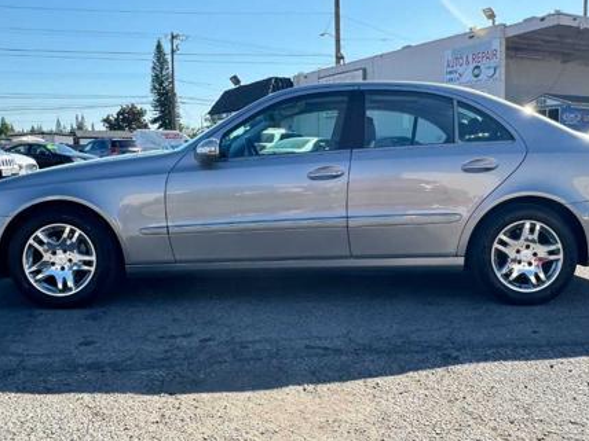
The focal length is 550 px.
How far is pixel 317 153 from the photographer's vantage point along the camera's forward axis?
12.9 feet

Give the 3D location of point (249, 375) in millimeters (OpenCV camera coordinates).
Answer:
(-233, 816, 2962)

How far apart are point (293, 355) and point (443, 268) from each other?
4.56 feet

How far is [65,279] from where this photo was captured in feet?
13.3

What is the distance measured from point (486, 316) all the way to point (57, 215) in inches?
122

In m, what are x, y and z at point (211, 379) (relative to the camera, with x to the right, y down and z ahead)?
(-0.43, 0.82, 2.92)

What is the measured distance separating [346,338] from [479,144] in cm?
170

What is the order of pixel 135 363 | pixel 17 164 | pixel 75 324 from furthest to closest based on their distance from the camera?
pixel 17 164
pixel 75 324
pixel 135 363

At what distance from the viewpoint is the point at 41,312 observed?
4.01 meters

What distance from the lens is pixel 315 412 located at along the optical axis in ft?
8.48

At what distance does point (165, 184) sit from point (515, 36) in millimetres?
15771

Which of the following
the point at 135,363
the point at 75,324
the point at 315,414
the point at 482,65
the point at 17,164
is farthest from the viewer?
the point at 482,65

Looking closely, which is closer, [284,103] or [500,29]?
[284,103]

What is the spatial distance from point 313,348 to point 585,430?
1.47 meters

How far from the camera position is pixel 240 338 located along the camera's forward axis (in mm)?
3454

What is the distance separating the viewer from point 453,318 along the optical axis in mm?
3709

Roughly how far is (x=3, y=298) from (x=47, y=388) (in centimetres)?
183

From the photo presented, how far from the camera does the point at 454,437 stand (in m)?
2.36

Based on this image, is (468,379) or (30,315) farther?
(30,315)

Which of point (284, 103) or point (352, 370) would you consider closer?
point (352, 370)

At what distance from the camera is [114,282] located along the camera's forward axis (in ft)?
13.4

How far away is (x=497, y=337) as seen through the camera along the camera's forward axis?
340 centimetres

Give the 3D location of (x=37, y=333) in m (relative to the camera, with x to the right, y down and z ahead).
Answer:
(-1.63, 0.71, 3.62)
